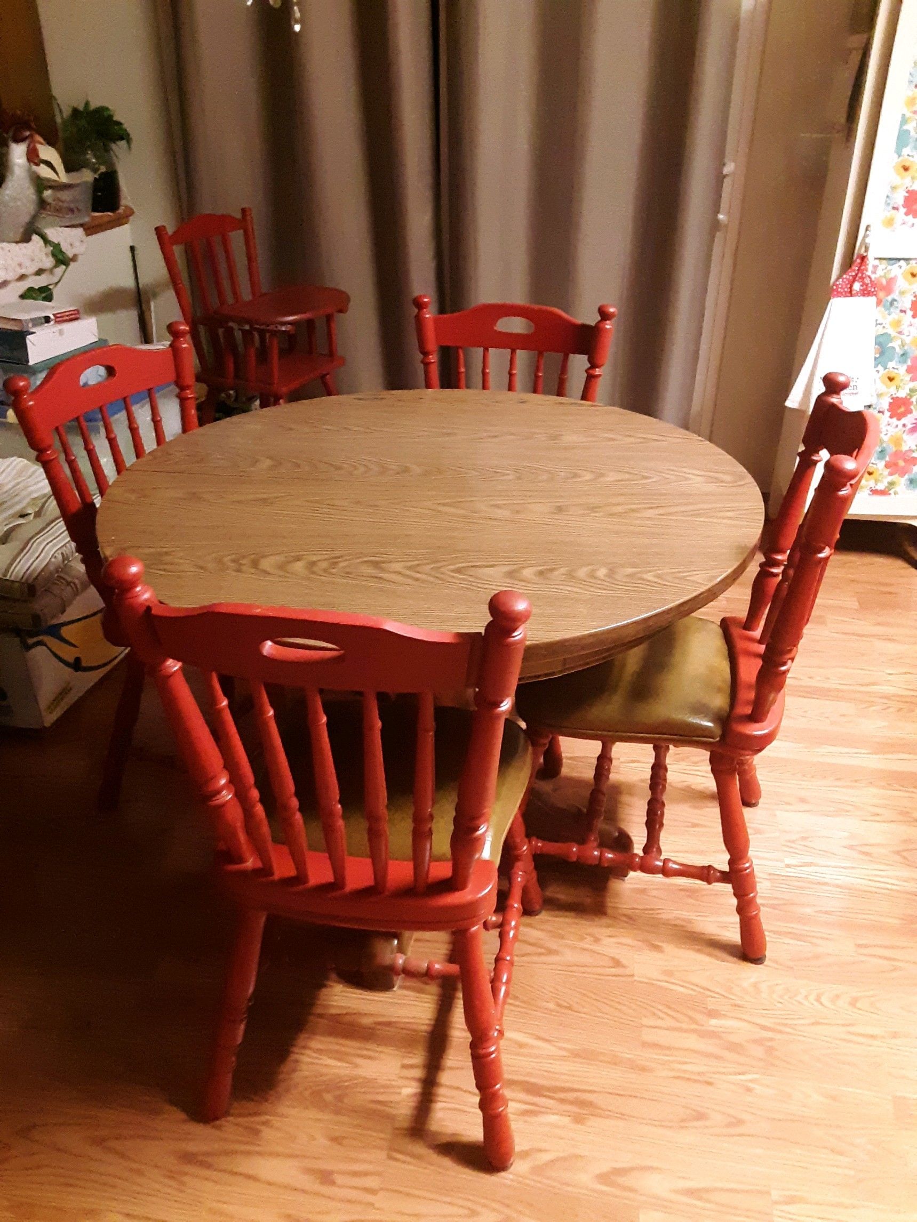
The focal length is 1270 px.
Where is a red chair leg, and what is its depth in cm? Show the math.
Pixel: (484, 1045)
Edge pixels: (467, 930), (504, 1170)
Span in the image = √((504 − 467)² + (1170 − 930)²) = 243 px
Real span ≈ 33.9 cm
Depth = focal length × real span ÷ span in the image = 1270 × 33.9 ÷ 243 = 177.2 cm
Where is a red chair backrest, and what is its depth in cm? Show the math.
Pixel: (315, 674)
Edge pixels: (131, 644), (497, 762)
Span in the image = √((497 − 131)² + (762 − 644)²) = 385 px
Real span ≈ 43.7 cm
Depth = focal length × real span ÷ span in the image = 1270 × 43.7 ÷ 385 = 144.2 cm
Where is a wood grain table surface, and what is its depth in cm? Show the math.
Pixel: (444, 517)
Edge pixels: (102, 503), (757, 527)
Span in the image = √((757 − 102)² + (527 − 503)²) = 655 px
Real span ≈ 98.5 cm
Depth = focal length × real span ÷ span in the image = 1270 × 98.5 ÷ 655 = 191.0 cm
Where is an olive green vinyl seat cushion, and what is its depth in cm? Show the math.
Pixel: (395, 773)
Edge pixels: (263, 764), (527, 784)
Span in the image = √((527 − 263)² + (784 − 764)²) = 265 px
Real span ≈ 38.9 cm
Depth = focal length × real span ÷ span in the image = 1270 × 38.9 ÷ 265 = 186.4 cm
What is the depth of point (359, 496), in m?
1.979
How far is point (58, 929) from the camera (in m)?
2.235
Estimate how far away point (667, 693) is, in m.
1.992
